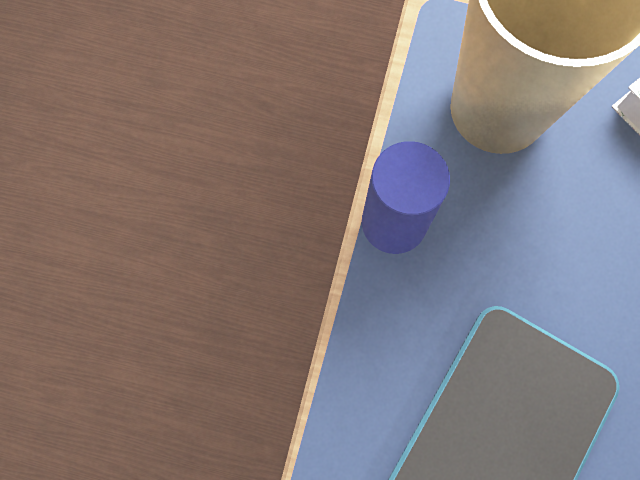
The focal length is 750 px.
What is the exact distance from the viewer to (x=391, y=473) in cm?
35.1

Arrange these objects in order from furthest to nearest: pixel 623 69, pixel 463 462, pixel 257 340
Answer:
pixel 257 340
pixel 623 69
pixel 463 462

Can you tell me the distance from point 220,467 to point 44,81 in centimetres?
65.5

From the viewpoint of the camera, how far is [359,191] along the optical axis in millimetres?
392

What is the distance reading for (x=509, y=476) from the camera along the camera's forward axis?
34.6cm

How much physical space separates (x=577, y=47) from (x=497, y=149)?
2.48 inches

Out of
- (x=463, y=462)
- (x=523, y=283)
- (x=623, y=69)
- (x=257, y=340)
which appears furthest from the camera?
(x=257, y=340)

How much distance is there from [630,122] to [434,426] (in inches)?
7.62

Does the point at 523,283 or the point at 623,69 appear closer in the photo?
the point at 523,283

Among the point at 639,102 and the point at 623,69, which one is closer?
the point at 639,102

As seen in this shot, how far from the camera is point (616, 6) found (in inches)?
12.74

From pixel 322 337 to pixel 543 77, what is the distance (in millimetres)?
160

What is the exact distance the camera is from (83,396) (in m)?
1.06

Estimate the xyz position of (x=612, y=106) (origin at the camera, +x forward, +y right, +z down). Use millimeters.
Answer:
(405, 157, -72)

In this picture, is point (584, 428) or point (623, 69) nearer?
point (584, 428)

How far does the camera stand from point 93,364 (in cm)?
107.3

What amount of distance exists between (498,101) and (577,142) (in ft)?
0.28

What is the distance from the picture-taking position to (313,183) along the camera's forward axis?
3.771 ft

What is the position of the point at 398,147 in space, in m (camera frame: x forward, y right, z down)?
(0.326, 0.034, -0.040)

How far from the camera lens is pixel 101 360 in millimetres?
1074

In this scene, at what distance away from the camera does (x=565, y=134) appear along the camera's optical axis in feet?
1.32

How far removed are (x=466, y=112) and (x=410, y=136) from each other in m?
0.04

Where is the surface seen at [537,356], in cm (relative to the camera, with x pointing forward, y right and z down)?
(36.1, 10.4, 5.6)
